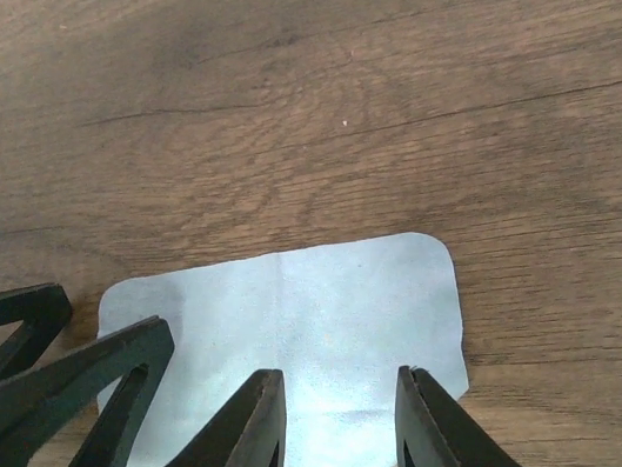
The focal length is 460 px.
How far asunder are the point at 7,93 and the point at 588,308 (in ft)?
0.849

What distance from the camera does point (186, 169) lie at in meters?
0.181

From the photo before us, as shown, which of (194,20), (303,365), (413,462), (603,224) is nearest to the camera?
(413,462)

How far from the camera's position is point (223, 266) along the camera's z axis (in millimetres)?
168

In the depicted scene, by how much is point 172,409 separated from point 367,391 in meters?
0.071

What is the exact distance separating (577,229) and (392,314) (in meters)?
0.061

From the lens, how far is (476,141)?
5.78 inches

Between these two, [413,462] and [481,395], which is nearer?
[413,462]

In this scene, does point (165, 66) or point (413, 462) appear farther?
point (165, 66)

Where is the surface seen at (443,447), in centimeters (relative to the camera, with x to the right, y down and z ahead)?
(1.9, 3.0, 6.4)

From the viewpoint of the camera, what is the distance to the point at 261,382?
0.086m

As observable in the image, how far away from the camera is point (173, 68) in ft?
0.634

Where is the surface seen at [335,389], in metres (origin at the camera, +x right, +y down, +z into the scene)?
(0.008, 0.050, 0.147)

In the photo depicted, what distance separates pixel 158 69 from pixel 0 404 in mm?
141

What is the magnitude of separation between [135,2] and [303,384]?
0.590ft

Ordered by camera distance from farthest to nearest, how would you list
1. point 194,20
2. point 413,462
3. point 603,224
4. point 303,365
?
point 194,20 → point 303,365 → point 603,224 → point 413,462

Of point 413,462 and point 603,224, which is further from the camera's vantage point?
point 603,224

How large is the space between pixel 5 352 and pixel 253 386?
132 millimetres

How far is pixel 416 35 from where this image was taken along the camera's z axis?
6.32 inches

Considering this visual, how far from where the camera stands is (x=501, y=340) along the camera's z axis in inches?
5.27

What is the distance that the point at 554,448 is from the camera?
124mm

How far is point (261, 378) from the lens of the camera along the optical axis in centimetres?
8.8

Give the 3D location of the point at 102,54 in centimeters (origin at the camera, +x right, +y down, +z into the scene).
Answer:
(-9.3, -8.0, 20.8)
